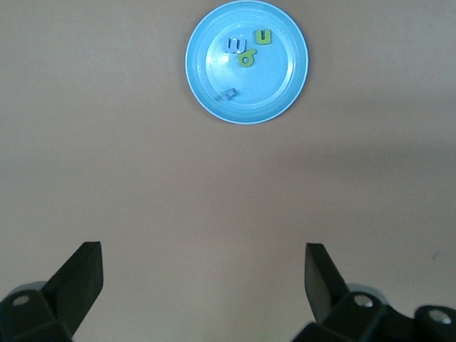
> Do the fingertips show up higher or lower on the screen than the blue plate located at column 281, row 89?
lower
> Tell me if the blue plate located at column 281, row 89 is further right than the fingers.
yes
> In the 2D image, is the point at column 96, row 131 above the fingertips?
yes
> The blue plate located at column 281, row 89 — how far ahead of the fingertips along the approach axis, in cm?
42.1cm
